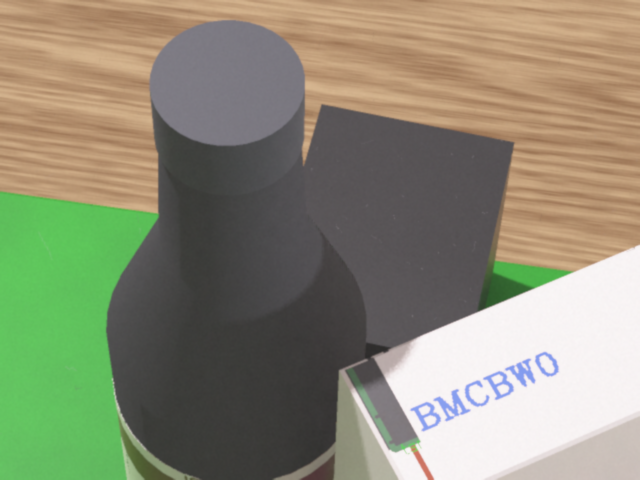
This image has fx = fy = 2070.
1. Identify whichever of the bottle at (x=231, y=277) and the spot at pixel (x=356, y=3) lies farther from the camera.
the spot at pixel (x=356, y=3)
2. Estimate the camera's range to the spot at pixel (x=356, y=113). Roughly is fine.
0.59 m
3. Distance, the spot at pixel (x=407, y=364) to the bottle at (x=231, y=277)? Roughly is fine.
0.04 m
4. Estimate how far from the lens the spot at pixel (x=195, y=454) is. Roughly is fine.
0.47 m
5. Let me know whether the spot at pixel (x=407, y=364) is farther from the camera than 0.21 m.
yes
6. Find the distance between the spot at pixel (x=332, y=369) and the camera. Roughly is fine.
0.46 m
7. Say the depth of the spot at pixel (x=131, y=289). Roughly is fine.
0.46 m
